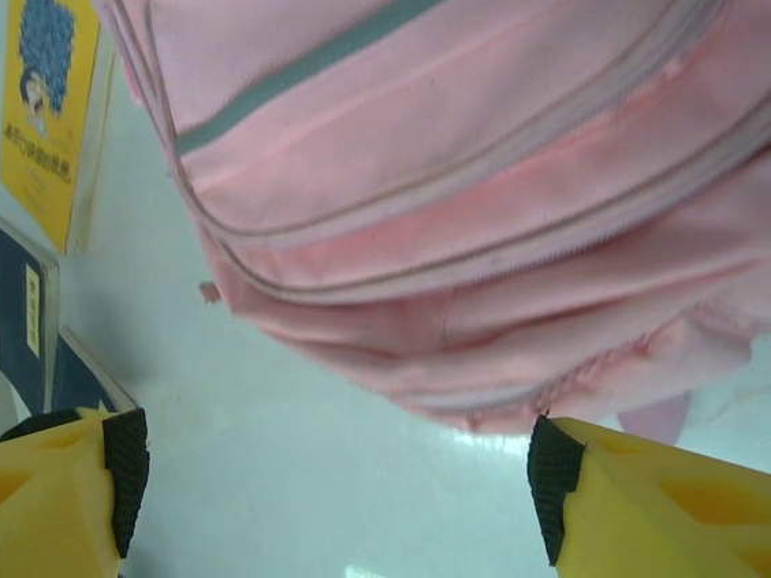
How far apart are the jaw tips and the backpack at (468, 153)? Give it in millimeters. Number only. 94
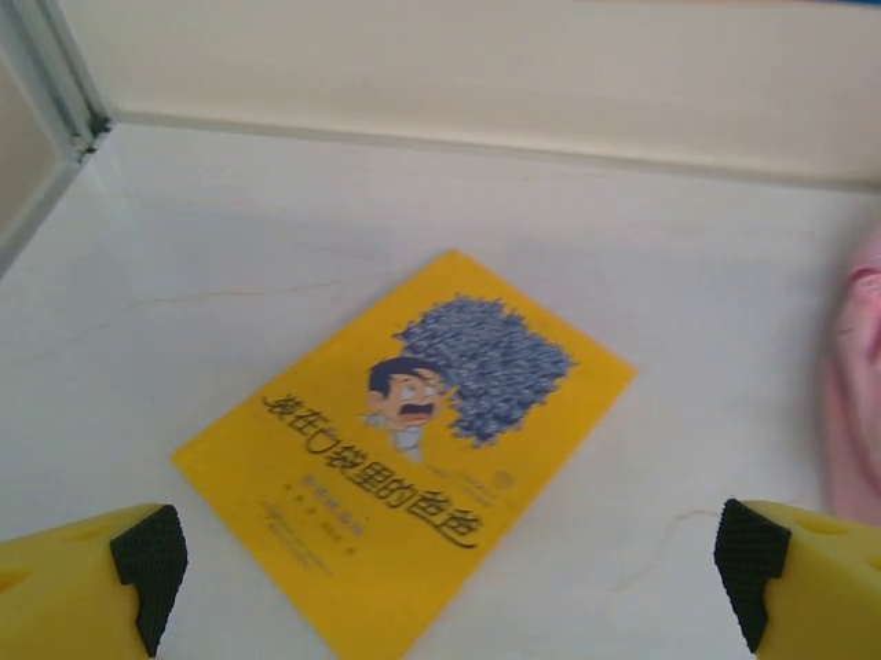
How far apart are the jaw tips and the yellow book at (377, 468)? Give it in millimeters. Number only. 179
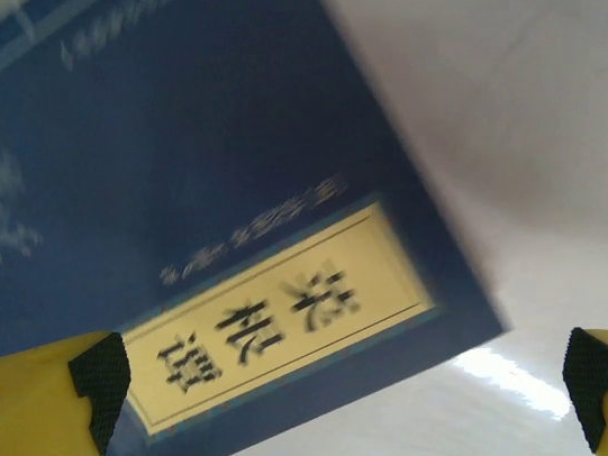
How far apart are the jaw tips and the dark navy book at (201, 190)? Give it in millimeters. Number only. 55
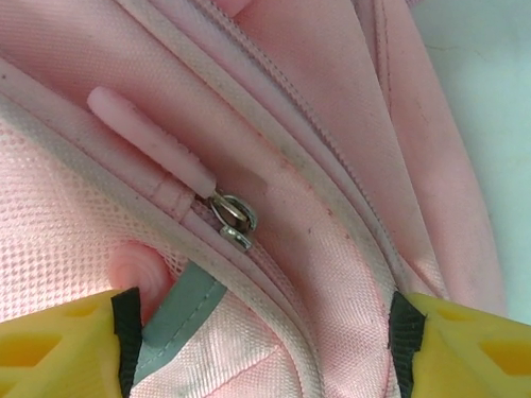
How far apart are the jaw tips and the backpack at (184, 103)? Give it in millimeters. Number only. 50
